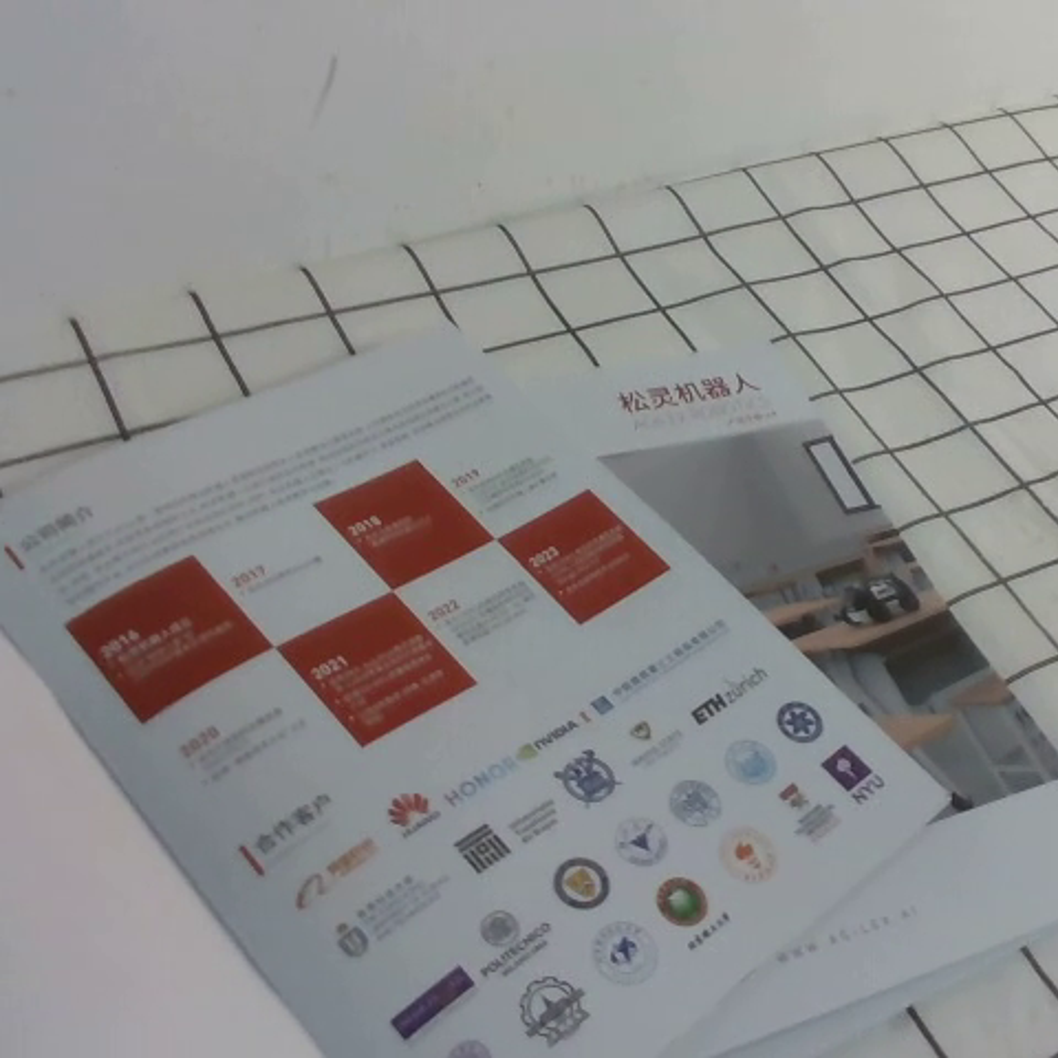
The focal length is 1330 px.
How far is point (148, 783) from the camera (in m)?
0.405
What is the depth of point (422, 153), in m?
0.582
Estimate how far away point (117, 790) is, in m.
0.405
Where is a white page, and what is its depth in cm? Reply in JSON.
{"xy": [287, 671], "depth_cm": 43.6}
